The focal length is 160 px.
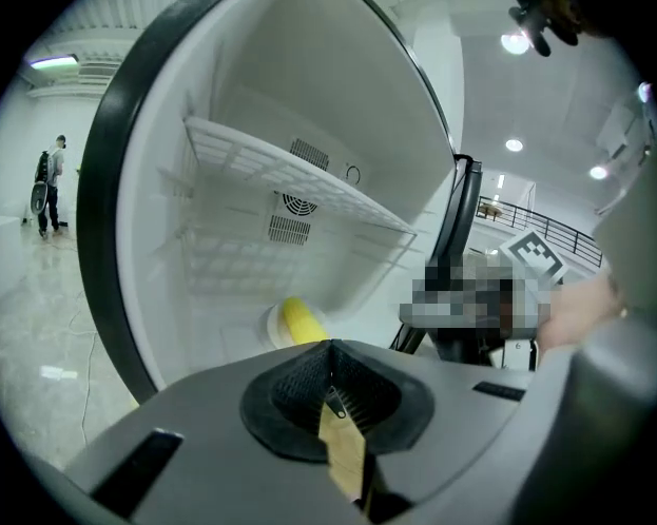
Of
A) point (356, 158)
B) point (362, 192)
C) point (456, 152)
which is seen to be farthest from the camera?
point (362, 192)

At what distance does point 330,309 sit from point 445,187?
0.385 metres

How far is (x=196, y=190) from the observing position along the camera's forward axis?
0.170 m

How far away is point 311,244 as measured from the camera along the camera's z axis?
13.81 inches

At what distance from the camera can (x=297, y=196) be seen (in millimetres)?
255

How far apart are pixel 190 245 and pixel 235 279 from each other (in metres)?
0.099

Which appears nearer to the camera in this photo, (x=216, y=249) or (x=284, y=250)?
(x=216, y=249)

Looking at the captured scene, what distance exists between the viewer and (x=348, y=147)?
306 mm

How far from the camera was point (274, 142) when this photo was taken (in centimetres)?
22.2

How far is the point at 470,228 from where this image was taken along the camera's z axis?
0.808 feet

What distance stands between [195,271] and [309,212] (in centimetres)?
23.2

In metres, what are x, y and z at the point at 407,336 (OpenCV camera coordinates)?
(0.178, 0.167, 0.317)

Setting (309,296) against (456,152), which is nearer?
(456,152)

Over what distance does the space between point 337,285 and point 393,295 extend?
161mm

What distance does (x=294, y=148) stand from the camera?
0.811 feet

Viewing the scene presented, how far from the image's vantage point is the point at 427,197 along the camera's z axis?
0.278m

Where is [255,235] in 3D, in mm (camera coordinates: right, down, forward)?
(-129, -48, 265)
